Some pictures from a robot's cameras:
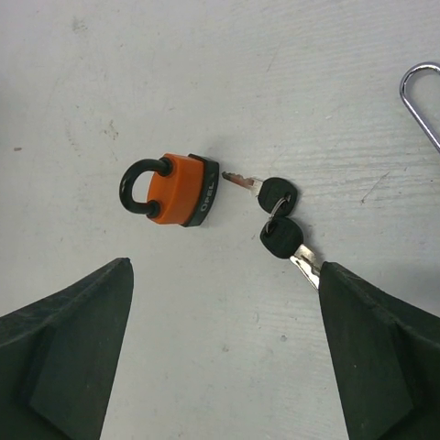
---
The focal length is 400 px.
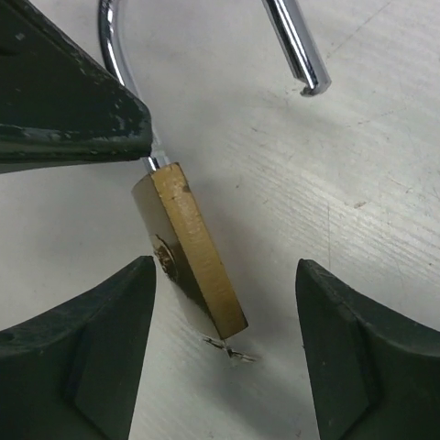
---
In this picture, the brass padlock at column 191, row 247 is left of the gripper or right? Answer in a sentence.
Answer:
Relative to the end effector, the brass padlock at column 191, row 247 falls on the left.
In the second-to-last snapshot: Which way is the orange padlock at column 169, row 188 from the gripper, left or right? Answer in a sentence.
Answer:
To grasp the orange padlock at column 169, row 188, the jaws have to slide left.
